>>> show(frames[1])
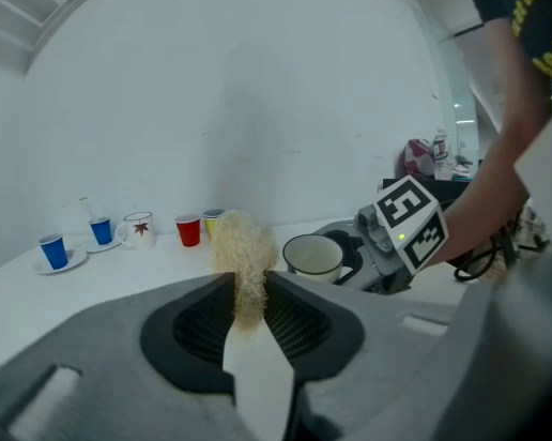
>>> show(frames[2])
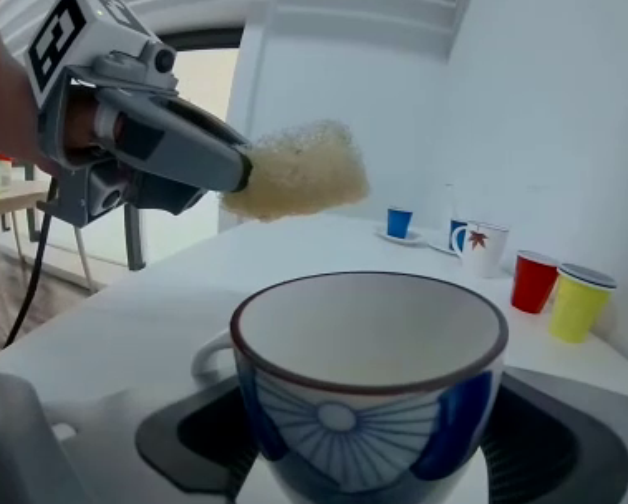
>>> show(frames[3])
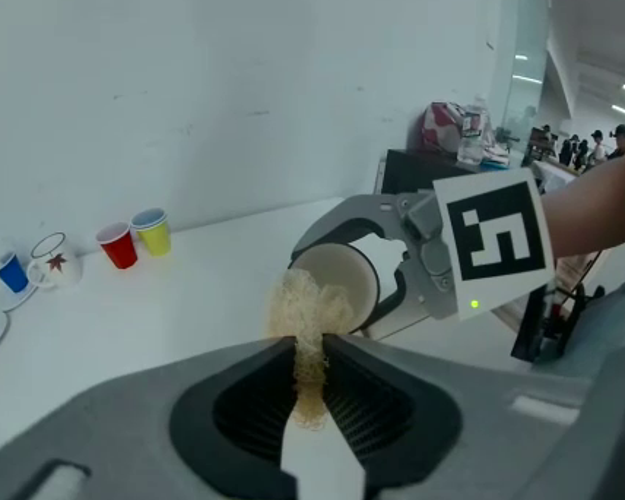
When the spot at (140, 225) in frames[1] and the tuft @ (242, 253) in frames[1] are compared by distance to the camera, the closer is the tuft @ (242, 253) in frames[1].
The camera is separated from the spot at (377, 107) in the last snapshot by 557 mm.
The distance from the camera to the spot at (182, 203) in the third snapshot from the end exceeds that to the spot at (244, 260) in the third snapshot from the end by 340 mm.
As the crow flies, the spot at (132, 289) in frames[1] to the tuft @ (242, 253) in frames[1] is 300 mm.
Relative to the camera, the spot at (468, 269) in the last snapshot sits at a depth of 123 mm.
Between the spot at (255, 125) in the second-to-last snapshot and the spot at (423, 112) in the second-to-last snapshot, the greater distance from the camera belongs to the spot at (255, 125) in the second-to-last snapshot.
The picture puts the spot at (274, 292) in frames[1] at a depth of 98 mm.
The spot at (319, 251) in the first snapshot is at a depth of 227 mm.
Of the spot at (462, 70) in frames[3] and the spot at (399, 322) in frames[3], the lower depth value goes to the spot at (399, 322) in frames[3].
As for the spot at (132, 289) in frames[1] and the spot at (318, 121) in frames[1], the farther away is the spot at (318, 121) in frames[1].
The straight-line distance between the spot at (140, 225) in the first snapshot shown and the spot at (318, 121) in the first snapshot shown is 638 mm.
